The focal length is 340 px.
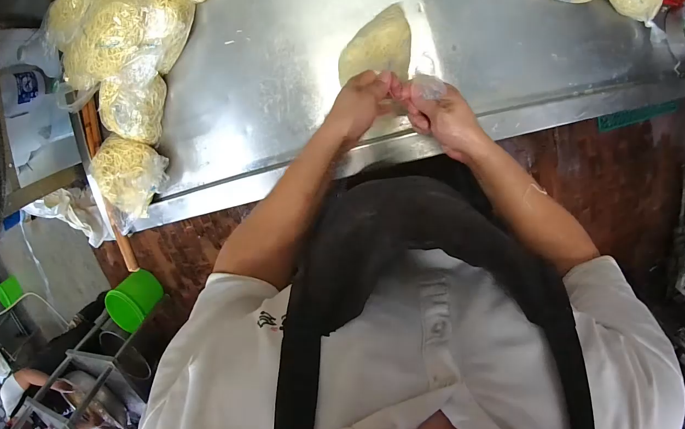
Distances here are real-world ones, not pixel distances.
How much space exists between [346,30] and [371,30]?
101mm

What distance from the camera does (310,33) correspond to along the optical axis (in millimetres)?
557

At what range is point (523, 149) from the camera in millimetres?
1400

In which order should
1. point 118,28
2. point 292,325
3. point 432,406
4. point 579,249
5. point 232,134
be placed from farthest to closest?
1. point 232,134
2. point 118,28
3. point 579,249
4. point 292,325
5. point 432,406

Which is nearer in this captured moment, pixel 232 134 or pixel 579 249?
pixel 579 249

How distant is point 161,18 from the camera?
48.6 centimetres

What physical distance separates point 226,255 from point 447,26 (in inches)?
20.89

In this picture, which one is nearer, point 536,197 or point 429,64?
point 536,197

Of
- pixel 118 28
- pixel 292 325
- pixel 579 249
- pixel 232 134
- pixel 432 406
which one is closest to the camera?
pixel 432 406

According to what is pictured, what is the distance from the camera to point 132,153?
600 millimetres

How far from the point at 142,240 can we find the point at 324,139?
157.7 cm

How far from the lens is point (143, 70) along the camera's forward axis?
0.509 meters

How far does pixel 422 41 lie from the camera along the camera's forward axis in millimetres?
542

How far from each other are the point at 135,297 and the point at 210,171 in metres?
1.257

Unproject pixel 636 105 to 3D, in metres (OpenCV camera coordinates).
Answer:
(0.661, -0.229, 0.513)

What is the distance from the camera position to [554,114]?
0.555m

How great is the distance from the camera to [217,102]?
0.634m

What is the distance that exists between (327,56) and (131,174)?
45.6 cm

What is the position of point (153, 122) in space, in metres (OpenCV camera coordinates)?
(-0.398, -0.179, 0.605)

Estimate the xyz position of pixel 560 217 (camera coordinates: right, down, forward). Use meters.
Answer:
(0.273, 0.010, 0.362)

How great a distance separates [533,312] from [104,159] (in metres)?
0.769

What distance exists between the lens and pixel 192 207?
0.675 meters
